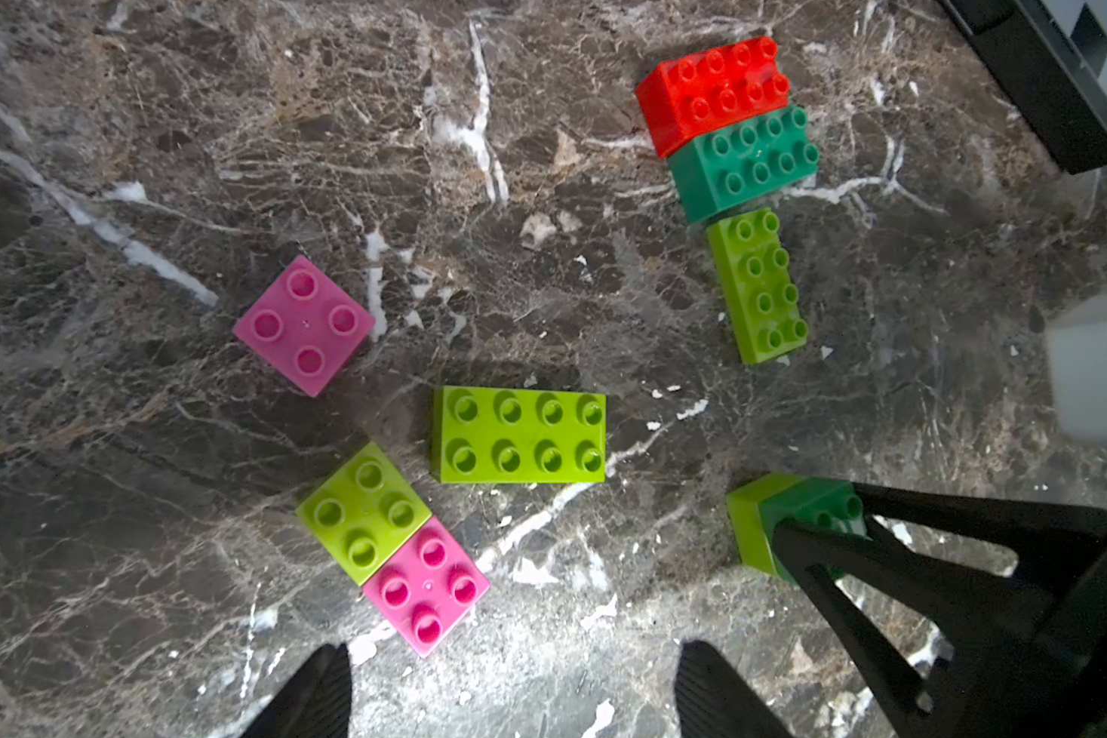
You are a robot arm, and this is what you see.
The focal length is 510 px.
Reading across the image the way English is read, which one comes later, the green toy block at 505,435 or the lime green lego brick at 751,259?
the lime green lego brick

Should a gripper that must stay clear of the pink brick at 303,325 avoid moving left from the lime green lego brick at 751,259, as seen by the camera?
yes

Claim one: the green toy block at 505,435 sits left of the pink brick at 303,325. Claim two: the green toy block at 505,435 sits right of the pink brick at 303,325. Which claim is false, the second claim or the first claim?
the first claim

